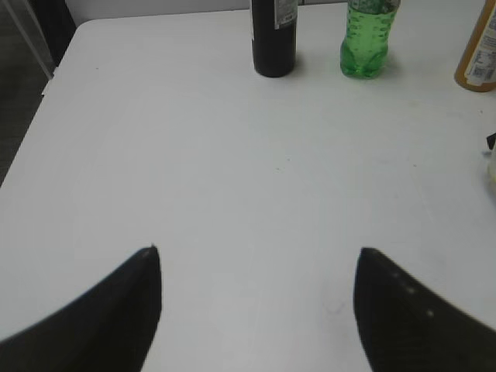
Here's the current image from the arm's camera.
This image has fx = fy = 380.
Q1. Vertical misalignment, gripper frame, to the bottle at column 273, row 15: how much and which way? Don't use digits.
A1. up by nine centimetres

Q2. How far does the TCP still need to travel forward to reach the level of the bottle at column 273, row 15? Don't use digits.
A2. forty centimetres

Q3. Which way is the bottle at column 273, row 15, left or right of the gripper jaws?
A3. right

